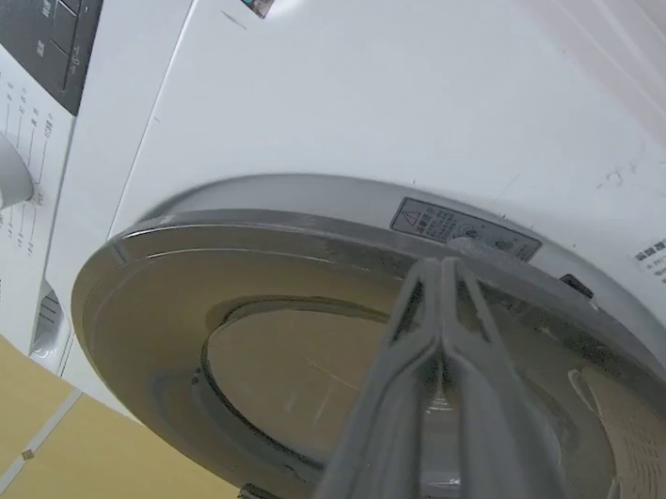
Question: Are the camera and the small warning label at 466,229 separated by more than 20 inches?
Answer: No.

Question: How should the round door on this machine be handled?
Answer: Move it gently by its edge, without forcing it or leaning weight on it.

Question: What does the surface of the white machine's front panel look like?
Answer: It is mostly smooth and glossy, with a few small dark scuffs or scratches.

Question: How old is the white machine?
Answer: I can't tell from the photo.

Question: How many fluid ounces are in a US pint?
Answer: There are 16 US fluid ounces in a US pint.

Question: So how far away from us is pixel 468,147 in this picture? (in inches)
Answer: About 8 inches.

